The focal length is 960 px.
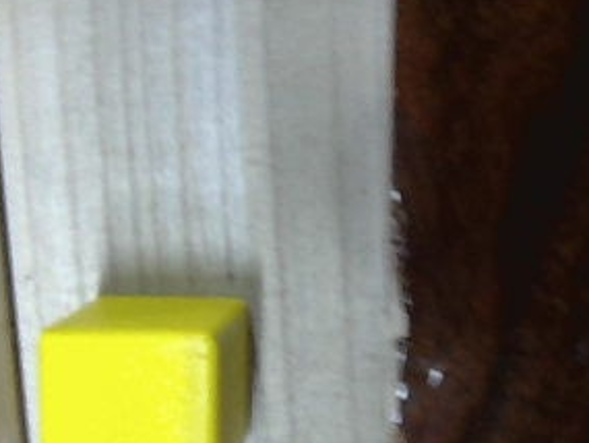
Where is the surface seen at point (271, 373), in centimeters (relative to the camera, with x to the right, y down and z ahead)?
(-0.7, 4.7, 29.7)

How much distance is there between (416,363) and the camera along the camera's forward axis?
0.218 meters

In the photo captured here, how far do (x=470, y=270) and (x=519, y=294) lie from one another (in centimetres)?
1.2

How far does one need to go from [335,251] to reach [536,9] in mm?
112

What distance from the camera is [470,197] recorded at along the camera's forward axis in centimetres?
20.9

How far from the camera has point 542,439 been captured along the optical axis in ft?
0.694

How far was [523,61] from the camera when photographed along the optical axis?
203 mm

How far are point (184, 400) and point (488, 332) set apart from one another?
88 mm

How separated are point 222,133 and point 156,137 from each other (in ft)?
0.065

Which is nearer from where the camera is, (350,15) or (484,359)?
(484,359)

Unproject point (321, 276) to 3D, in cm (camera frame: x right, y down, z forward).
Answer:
(0.8, 1.7, 29.3)

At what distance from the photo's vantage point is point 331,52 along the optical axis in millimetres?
285

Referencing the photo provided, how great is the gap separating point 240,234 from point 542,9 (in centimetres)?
12.5

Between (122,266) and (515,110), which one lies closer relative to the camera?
(515,110)

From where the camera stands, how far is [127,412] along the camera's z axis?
0.845ft

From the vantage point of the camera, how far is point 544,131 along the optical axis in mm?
204

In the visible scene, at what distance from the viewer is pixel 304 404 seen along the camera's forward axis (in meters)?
0.297

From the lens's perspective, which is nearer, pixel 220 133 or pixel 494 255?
pixel 494 255

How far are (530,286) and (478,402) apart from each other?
0.029 meters

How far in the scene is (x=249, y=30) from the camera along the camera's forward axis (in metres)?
0.286

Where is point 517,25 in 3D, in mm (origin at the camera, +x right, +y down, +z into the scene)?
(48, -42, 203)
